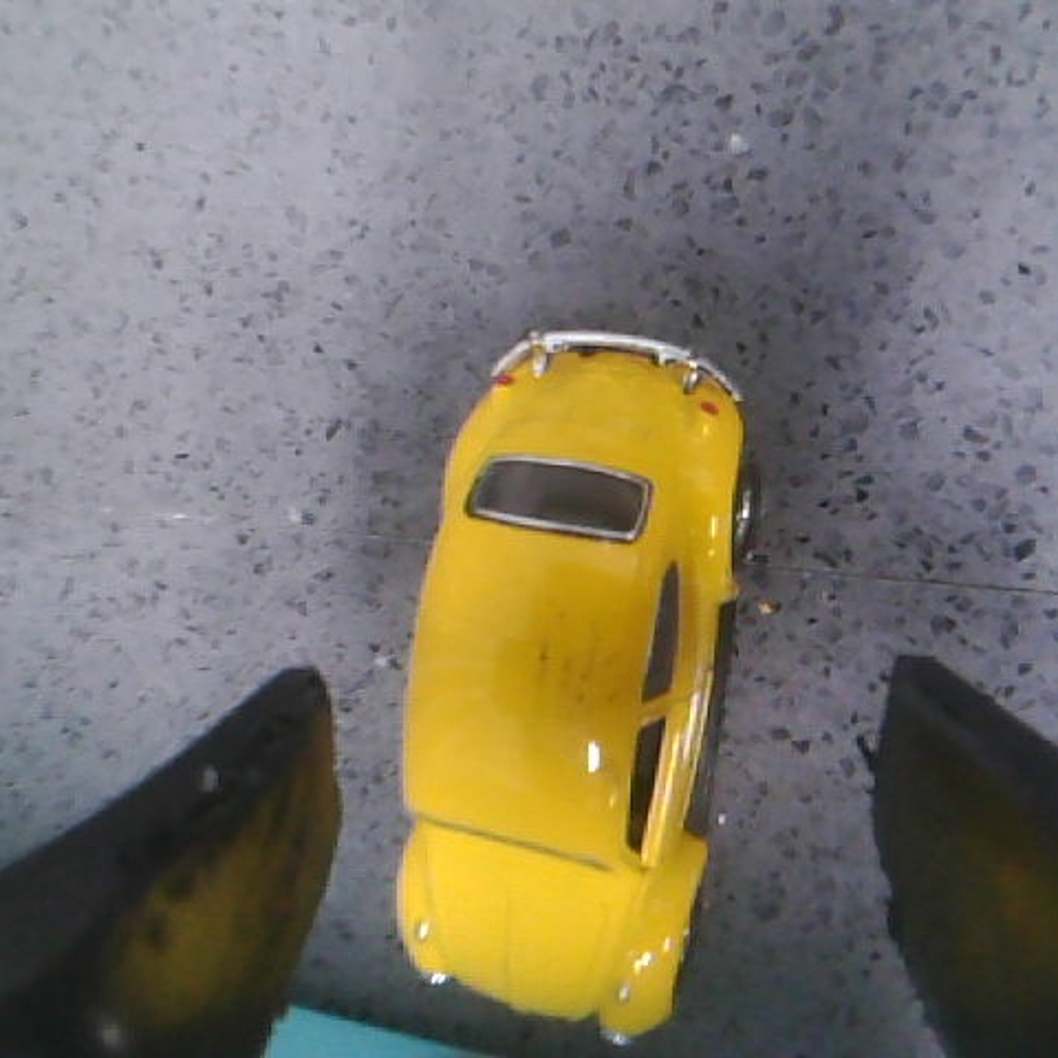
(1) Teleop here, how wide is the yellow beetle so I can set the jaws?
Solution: Something like 45 mm.
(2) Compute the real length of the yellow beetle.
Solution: It's about 101 mm long.
